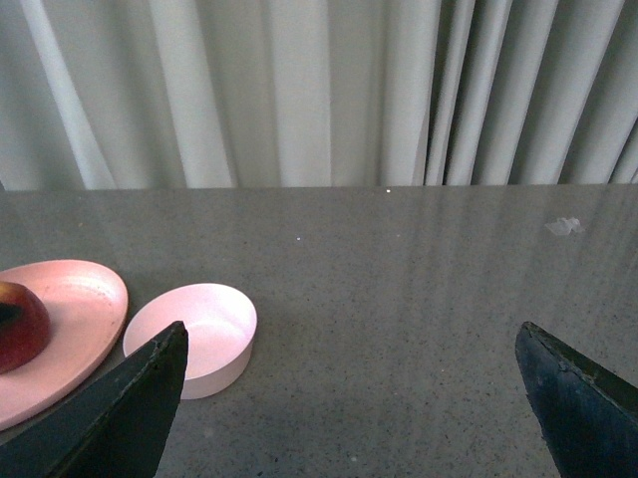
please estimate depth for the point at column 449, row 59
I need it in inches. 22.5 in or so.
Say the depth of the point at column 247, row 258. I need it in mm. 532 mm from the camera.
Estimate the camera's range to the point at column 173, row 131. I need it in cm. Roughly 68.3 cm from the viewpoint.
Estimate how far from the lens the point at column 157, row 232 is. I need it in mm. That's 591 mm.
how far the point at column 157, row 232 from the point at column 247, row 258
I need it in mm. The distance is about 162 mm.
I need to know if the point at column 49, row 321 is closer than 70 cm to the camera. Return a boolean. true
